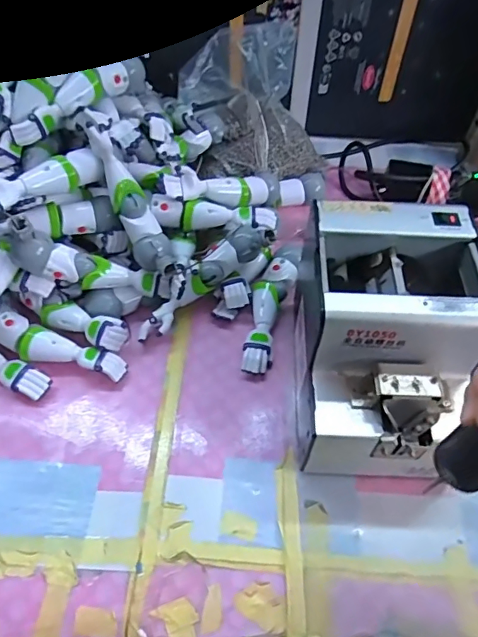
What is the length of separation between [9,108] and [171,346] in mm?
257

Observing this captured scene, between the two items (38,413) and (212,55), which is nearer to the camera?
(38,413)

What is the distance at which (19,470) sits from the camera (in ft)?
1.33

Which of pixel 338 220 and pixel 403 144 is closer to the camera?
pixel 338 220

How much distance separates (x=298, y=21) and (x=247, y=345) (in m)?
0.39

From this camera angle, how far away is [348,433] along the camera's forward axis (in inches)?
13.82

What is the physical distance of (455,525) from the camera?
15.34 inches

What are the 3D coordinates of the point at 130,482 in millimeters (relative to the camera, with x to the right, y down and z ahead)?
(-89, 135, 405)

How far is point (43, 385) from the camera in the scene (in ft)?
1.43

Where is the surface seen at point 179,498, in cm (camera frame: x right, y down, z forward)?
(-4.7, 14.3, 39.3)

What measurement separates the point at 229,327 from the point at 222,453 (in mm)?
130

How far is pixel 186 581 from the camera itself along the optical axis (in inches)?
14.12

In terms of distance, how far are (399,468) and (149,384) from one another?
0.23 metres

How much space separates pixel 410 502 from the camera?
0.40 meters

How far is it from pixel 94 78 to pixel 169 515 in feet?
1.27

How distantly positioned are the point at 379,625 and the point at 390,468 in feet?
0.37

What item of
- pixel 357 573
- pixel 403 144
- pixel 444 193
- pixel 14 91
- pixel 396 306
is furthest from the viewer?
pixel 403 144

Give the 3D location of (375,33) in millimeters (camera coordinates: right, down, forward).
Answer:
(162, -337, 584)

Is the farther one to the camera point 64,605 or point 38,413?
point 38,413

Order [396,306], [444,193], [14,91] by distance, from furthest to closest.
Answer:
[444,193] → [14,91] → [396,306]

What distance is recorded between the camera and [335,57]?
60.7cm

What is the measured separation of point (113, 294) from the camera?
0.48 meters

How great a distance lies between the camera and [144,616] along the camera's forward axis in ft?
1.14
